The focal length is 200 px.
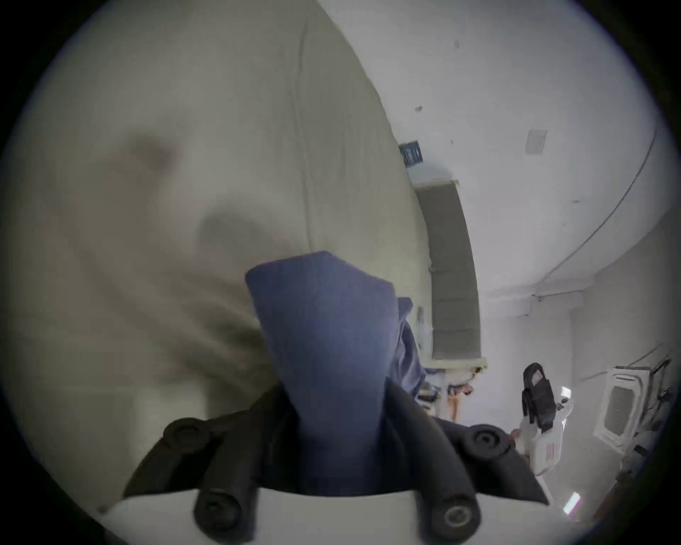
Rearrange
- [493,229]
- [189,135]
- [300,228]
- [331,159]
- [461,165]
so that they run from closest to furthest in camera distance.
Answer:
[189,135] < [300,228] < [331,159] < [461,165] < [493,229]

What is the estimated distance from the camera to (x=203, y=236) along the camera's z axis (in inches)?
3.28

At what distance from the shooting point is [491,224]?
163.5 cm

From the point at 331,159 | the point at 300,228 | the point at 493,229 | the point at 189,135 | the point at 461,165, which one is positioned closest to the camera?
the point at 189,135

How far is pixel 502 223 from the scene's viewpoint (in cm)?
157.3

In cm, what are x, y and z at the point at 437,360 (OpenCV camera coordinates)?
(50.9, 46.0, 92.4)

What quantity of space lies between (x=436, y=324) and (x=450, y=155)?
106.6 cm

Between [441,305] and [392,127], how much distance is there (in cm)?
103.8

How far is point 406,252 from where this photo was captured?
0.59m

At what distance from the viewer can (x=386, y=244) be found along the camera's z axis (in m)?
0.39

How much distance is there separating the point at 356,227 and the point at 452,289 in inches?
38.11

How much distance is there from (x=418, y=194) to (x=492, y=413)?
11.685ft

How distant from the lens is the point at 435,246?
1.11m

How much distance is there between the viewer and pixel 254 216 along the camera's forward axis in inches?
4.39

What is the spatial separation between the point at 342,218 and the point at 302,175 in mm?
74

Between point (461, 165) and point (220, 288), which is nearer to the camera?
point (220, 288)

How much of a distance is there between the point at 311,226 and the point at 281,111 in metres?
0.10

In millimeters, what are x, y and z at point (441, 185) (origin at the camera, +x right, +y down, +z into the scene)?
(713, -620, 1222)

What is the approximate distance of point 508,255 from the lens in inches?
85.03

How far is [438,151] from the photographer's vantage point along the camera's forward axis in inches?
40.74

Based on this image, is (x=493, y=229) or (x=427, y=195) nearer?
(x=427, y=195)

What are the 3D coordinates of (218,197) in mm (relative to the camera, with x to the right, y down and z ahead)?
(-64, -40, 88)

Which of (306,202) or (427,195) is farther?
(427,195)
